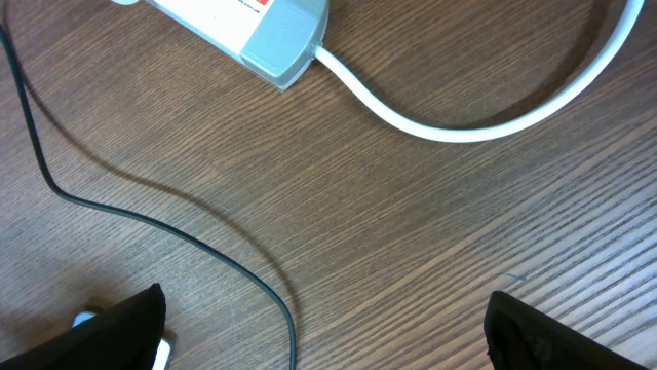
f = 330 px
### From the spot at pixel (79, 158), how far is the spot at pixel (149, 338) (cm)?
20.4

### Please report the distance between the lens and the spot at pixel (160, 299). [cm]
9.5

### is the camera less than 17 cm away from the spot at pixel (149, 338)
Yes.

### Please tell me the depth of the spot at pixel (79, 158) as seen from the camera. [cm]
23.4

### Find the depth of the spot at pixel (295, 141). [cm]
22.1

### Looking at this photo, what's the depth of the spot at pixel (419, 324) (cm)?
21.4

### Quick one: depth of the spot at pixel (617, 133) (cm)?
20.5

